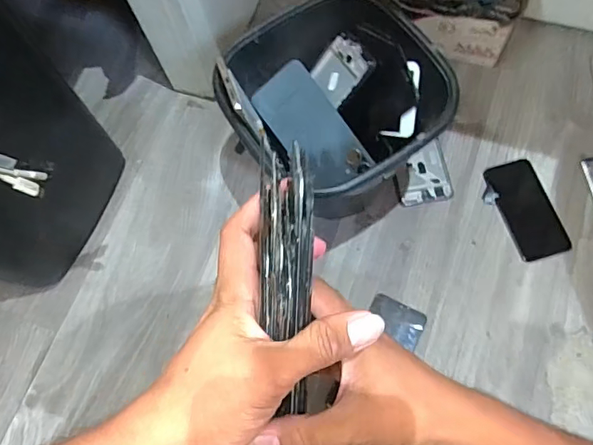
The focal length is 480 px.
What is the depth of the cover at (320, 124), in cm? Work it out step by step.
Endpoints: (272, 77), (349, 180)
True size ≈ 14.9 cm
Apparent size = sqrt((349 - 272)^2 + (180 - 77)^2) = 129 px
Distance = focal length * true size / apparent size = 480 * 14.9 / 129 = 55.4 cm
